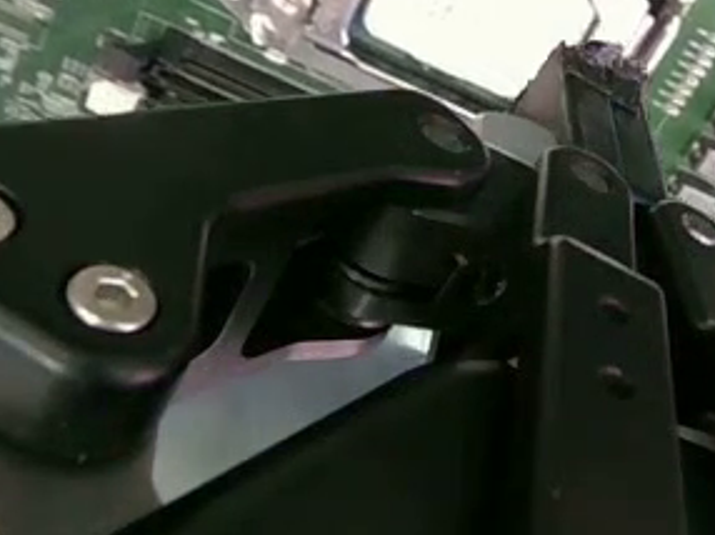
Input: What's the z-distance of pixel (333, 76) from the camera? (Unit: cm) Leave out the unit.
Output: 22.3
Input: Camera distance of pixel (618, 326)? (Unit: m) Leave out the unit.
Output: 0.089
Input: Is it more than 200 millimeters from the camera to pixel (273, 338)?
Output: no
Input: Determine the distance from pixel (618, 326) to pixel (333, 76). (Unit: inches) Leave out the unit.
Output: 5.7
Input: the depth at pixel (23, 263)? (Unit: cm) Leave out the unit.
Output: 7.5
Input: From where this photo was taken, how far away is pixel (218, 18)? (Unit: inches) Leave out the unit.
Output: 8.7
